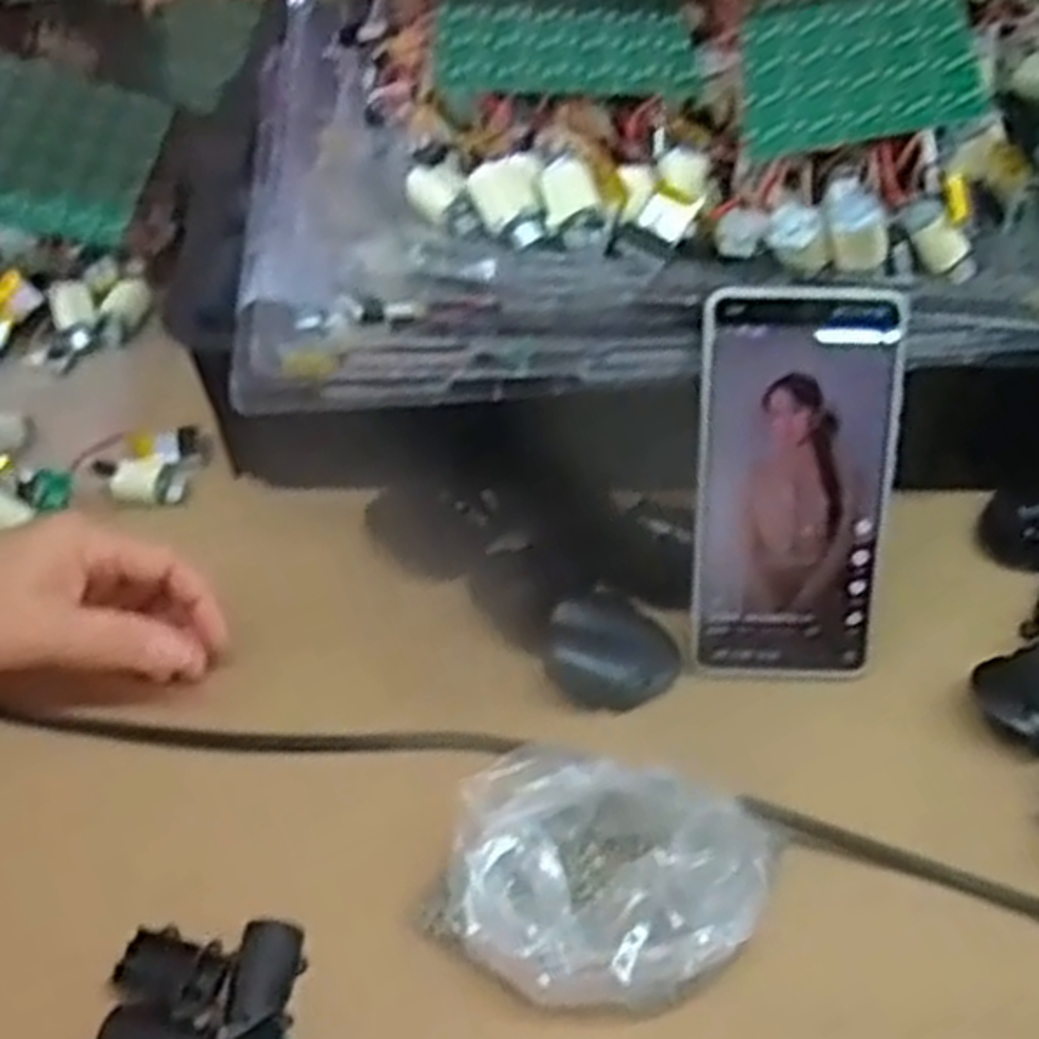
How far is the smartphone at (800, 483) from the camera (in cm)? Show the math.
Edges: (807, 287), (790, 674)
Real span across the line of sight ≈ 15.9 cm
Span in pixels = √((807 - 790)² + (674 - 287)²) = 387 px
Focal length ≈ 1240 px
Depth = focal length × real span / span in pixels = 1240 × 15.9 / 387 = 50.9 cm
